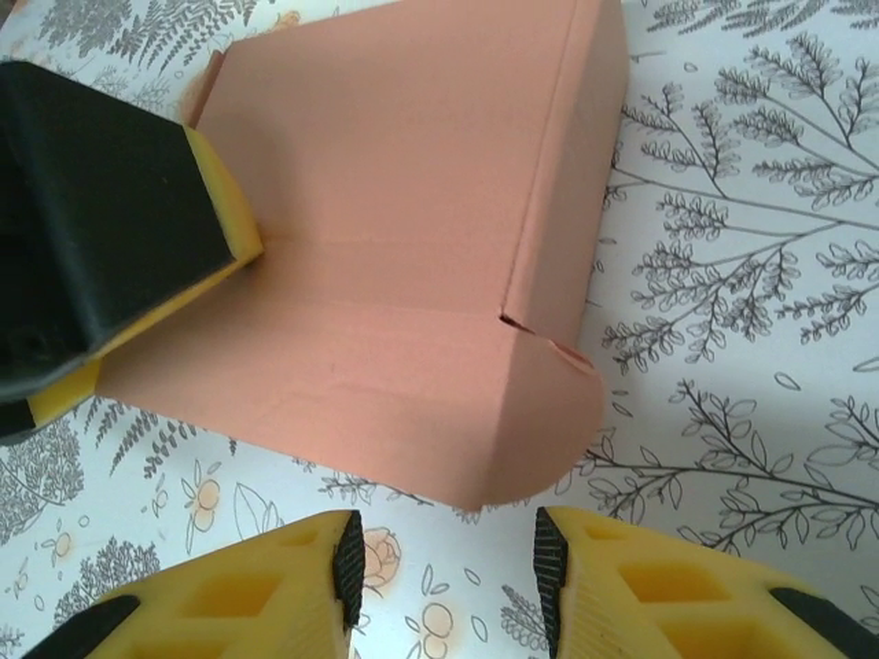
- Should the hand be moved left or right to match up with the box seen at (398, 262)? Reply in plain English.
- To center on the box seen at (398, 262), the arm must translate left.
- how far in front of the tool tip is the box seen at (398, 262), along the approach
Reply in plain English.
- For the fingertips to be even with the box seen at (398, 262), the arm must advance 5.2 centimeters.
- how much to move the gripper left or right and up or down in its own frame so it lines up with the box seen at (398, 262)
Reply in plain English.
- The in-plane displacement from the gripper axis to the box seen at (398, 262) amounts to 1.1 centimeters to the left and 3.2 centimeters up.
